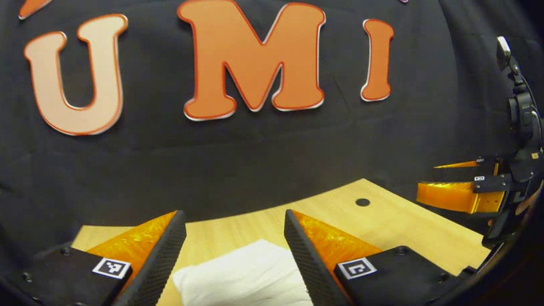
(1) How far is the surface at <156, 241> located from the surface at <366, 163>? (in centimeters)
Solution: 82.1 cm.
(2) How far is the surface at <54, 157> located from the surface at <270, 273>? (in centimeters)
Solution: 68.7 cm.
(3) How far is the surface at <112, 156> located from the surface at <171, 126>? (in centimeters)
Solution: 19.1 cm.
(4) What's the camera depth reading for the surface at <401, 157>? (in centimeters)
Solution: 89.6 cm.
(5) depth from camera for the surface at <366, 163>
(in centimeters)
Solution: 79.0 cm.
(6) Depth of the surface at <171, 126> from the viewer? (in centimeters)
Solution: 46.2 cm.
